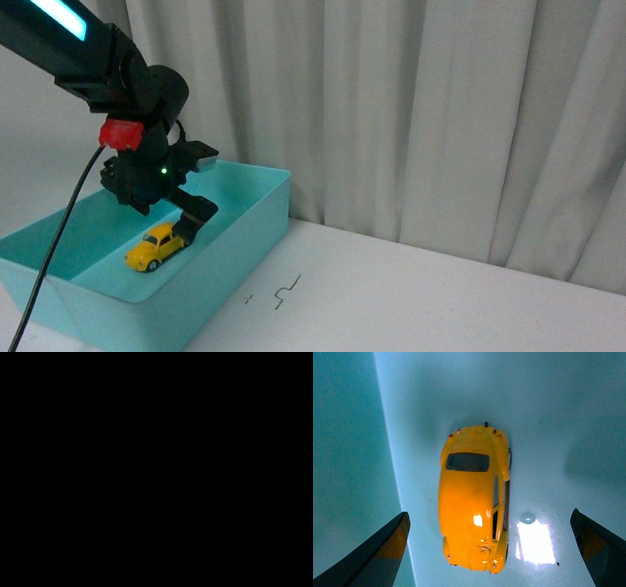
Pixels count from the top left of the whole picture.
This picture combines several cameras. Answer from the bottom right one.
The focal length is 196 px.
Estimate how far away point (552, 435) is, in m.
0.125
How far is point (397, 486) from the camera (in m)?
0.168
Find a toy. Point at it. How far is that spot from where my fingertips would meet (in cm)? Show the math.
Where the fingertips would meet: at (486, 513), depth: about 10.2 cm
Toy: at (474, 496), depth: about 10.3 cm
Ahead = object depth - fingertip depth = 10.3 - 10.2 = 0.1 cm
Right of the fingertips: about -0.6 cm
Down from the fingertips: about -0.9 cm
Total distance = sqrt(ahead^2 + right^2 + down^2) = sqrt(0.1^2 + (-0.6)^2 + (-0.9)^2) = 1.1 cm
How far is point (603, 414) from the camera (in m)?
0.116
